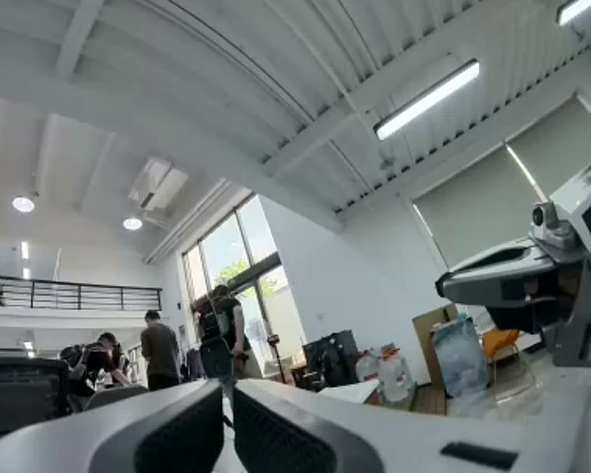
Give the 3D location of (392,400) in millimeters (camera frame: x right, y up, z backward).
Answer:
(1290, -1912, -2479)

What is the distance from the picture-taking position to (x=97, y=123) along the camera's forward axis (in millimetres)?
1107

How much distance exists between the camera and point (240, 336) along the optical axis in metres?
2.092

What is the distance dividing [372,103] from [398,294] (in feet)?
8.688

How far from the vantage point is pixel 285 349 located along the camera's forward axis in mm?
4491

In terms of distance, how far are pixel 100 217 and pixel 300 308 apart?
6.402 m

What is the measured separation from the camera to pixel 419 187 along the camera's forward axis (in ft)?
12.158

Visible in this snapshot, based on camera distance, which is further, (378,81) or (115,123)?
(378,81)

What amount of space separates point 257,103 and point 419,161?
286.4 cm

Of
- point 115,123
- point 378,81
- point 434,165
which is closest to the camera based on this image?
point 115,123

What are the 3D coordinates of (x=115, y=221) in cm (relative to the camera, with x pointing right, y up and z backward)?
(-553.7, 62.5, -596.6)

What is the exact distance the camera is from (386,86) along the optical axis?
1.918 m

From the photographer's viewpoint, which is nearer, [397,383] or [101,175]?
[397,383]

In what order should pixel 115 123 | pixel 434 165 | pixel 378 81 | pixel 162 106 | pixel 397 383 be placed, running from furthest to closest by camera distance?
pixel 434 165
pixel 397 383
pixel 378 81
pixel 162 106
pixel 115 123

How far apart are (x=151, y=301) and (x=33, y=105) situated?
270.13 inches

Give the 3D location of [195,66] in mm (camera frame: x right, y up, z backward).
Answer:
(-611, 1211, -1363)

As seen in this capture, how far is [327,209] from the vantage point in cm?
374.7

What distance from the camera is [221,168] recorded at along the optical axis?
1.967 metres

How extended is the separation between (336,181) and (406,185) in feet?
4.258

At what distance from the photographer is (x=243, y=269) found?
218.36 inches

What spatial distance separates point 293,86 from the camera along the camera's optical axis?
183.1 centimetres

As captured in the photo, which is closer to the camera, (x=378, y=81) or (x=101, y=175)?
(x=378, y=81)

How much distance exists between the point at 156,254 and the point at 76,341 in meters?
3.607
